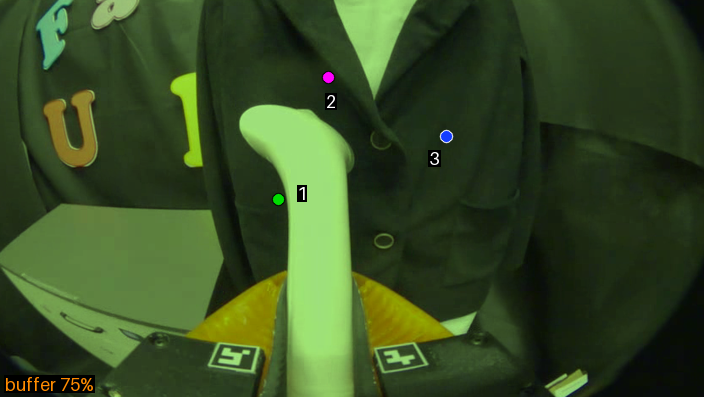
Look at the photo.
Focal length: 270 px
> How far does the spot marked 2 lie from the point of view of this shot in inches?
Looks like 9.3 inches.
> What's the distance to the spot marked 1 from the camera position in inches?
I'd estimate 11.4 inches.
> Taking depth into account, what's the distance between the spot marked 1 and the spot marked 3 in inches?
Roughly 7.7 inches.
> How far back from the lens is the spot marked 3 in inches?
10.6 inches.
